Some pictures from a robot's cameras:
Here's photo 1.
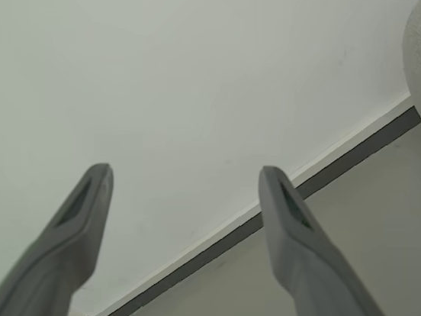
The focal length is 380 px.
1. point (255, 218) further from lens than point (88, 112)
Yep
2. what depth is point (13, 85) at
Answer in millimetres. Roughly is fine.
677 millimetres
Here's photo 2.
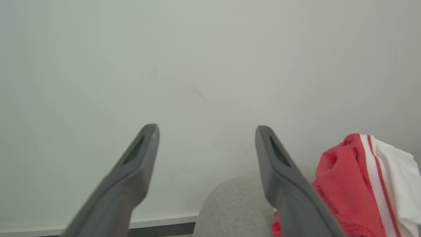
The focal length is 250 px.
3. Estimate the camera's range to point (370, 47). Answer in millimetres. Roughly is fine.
637 millimetres
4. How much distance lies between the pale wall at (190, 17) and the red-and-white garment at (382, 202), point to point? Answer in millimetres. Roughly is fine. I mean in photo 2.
496 millimetres
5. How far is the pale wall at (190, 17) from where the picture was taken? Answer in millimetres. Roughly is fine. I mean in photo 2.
556 millimetres
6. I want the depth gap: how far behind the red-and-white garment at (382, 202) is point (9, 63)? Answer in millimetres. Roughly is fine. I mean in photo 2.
294 millimetres
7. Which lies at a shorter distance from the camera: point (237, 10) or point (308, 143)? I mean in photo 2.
Point (237, 10)
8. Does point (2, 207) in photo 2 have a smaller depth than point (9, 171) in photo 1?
Yep
